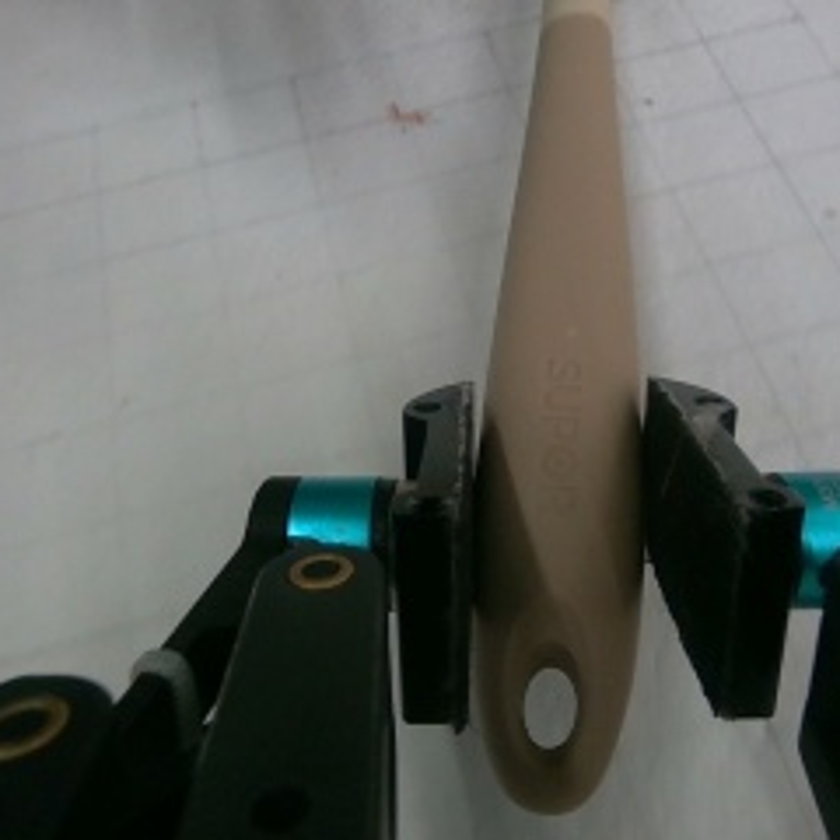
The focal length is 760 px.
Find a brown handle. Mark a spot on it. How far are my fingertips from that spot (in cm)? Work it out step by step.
Where the fingertips would meet: pixel (544, 462), depth ≈ 11.2 cm
Brown handle: pixel (558, 449), depth ≈ 8.8 cm
Forward = object depth - fingertip depth = 8.8 - 11.2 = -2.4 cm
Right of the fingertips ≈ 0.0 cm
Down from the fingertips ≈ -0.3 cm
Distance = √(forward² + right² + down²) = √((-2.4)² + 0.0² + (-0.3)²) = 2.4 cm
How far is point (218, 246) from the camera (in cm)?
16.0
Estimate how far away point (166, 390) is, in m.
0.15
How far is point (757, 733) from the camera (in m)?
0.11
